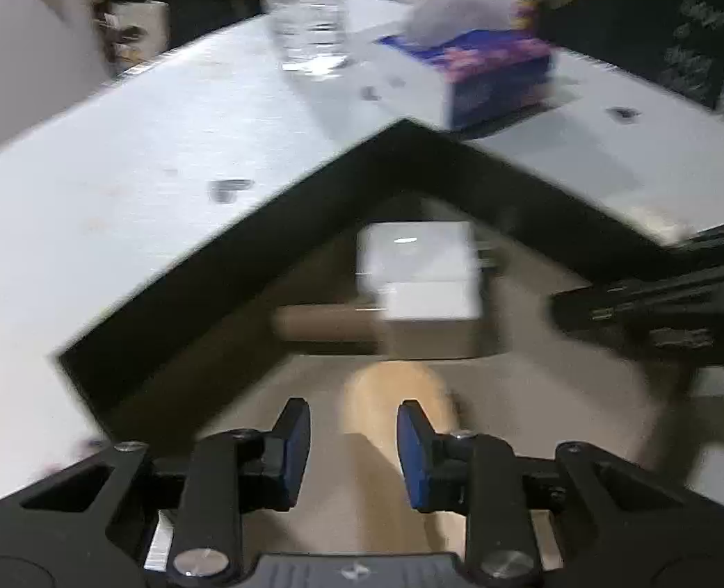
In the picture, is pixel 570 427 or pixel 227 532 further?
pixel 570 427

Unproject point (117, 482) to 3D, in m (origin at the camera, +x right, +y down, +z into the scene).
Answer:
(-0.042, 0.032, 0.078)

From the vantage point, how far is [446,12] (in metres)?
0.320

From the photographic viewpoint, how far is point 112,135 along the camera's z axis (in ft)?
1.264

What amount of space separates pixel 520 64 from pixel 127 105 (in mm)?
338

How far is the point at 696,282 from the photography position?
14.8 centimetres

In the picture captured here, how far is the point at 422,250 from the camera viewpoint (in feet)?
0.785

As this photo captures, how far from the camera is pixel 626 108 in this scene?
0.387m

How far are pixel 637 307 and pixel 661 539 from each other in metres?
0.119

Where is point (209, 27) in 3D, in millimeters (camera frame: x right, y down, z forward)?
(-320, -562, 959)

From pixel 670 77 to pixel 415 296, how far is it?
4.655 ft

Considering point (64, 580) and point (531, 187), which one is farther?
point (531, 187)

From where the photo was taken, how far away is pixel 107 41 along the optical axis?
895 mm

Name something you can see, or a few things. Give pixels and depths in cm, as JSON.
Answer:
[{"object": "charger", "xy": [418, 256], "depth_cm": 23.6}]

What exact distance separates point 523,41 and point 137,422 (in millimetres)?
357

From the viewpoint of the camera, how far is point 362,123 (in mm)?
370

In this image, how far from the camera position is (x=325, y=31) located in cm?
40.4

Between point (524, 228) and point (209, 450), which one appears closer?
point (209, 450)
